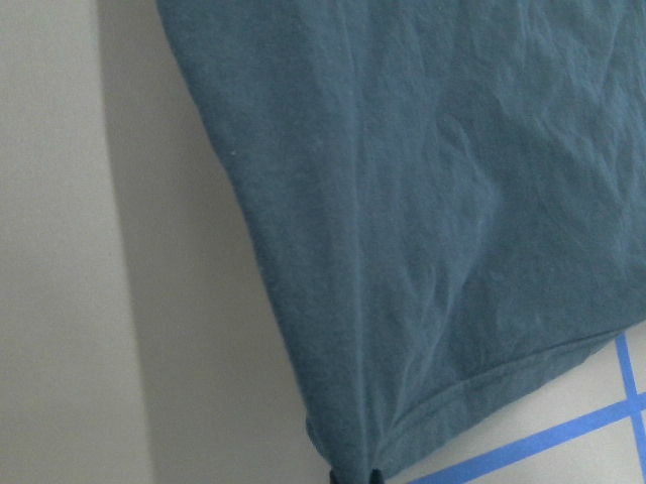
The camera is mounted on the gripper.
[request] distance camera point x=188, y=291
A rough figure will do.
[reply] around 196 mm
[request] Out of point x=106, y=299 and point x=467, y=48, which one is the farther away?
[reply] point x=467, y=48
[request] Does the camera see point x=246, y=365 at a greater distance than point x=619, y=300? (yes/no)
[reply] no
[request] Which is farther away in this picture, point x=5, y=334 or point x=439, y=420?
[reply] point x=439, y=420
